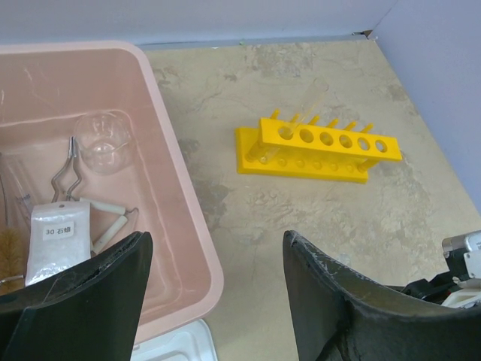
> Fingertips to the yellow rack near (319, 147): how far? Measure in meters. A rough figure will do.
about 0.33 metres
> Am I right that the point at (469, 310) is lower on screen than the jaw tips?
yes
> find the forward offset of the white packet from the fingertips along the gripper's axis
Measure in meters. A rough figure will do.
about 0.10 metres
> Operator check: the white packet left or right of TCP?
left
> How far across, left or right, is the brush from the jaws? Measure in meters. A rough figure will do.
left: 0.22 metres
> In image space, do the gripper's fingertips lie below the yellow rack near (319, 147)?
yes
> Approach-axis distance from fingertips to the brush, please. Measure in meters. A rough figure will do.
about 0.09 metres
